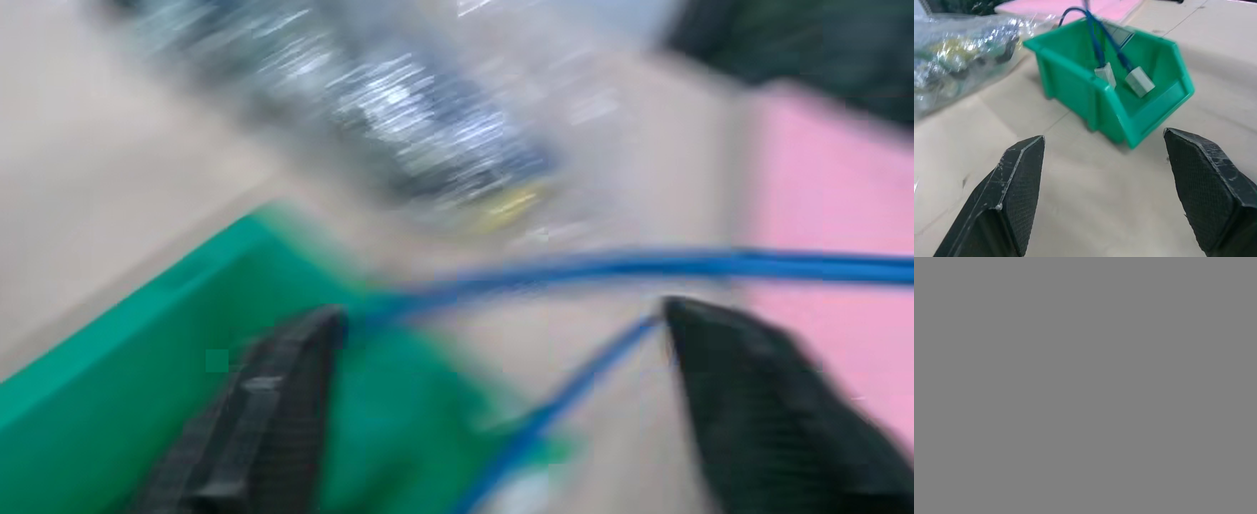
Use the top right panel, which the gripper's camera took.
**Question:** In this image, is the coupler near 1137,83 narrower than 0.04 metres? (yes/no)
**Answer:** Yes

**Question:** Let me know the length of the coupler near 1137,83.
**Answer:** 0.033 metres

